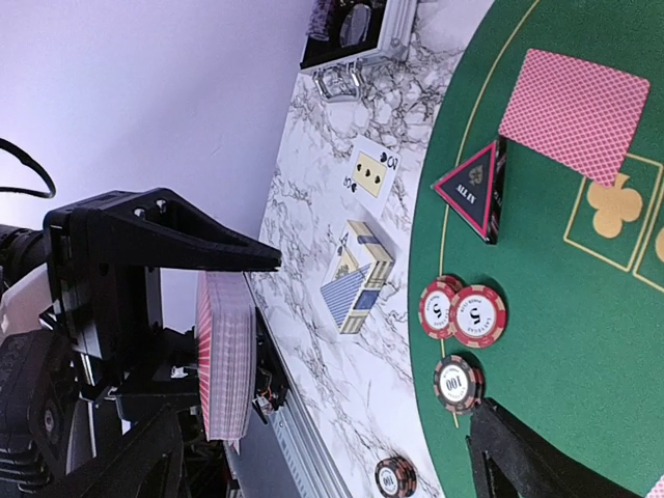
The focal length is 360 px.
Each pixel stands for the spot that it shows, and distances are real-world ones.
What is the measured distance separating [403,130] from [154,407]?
28.4 centimetres

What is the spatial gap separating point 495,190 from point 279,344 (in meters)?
0.415

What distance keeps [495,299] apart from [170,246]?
181 millimetres

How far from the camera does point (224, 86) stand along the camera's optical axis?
0.554m

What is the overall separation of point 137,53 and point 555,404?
667mm

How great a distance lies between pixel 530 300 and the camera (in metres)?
0.182

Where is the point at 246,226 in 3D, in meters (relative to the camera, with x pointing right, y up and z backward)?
(-0.153, 0.039, -0.694)

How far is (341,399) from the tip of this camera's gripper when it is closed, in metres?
0.291

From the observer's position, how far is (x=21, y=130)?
1.431 ft

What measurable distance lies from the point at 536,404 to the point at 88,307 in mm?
235

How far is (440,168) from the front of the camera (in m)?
0.258

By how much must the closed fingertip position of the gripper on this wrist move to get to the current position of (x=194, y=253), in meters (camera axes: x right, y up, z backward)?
(-0.052, 0.049, -0.040)

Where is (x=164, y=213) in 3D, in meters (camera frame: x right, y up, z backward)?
(-0.076, 0.016, -0.159)

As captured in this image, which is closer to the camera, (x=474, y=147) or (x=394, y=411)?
(x=474, y=147)

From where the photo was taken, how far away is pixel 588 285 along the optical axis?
0.491ft

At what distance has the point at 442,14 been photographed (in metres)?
0.255

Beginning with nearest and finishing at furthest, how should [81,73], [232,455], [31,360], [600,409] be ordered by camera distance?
[31,360] < [600,409] < [81,73] < [232,455]

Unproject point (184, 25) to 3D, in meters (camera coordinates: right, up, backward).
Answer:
(-0.228, 0.361, -0.477)

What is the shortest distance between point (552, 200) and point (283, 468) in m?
0.532

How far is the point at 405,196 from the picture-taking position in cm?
29.7

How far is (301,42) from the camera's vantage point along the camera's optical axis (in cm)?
56.0

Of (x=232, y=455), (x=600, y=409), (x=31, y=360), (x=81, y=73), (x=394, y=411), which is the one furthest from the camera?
(x=232, y=455)

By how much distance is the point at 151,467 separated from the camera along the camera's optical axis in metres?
0.072

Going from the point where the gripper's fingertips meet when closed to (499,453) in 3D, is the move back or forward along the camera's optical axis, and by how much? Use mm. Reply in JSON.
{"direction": "back", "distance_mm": 19}

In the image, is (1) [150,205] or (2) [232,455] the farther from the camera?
(2) [232,455]

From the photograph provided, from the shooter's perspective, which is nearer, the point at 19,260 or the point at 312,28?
the point at 19,260

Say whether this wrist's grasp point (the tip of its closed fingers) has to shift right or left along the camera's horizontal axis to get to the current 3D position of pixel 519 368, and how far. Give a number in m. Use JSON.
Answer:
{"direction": "right", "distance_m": 0.115}
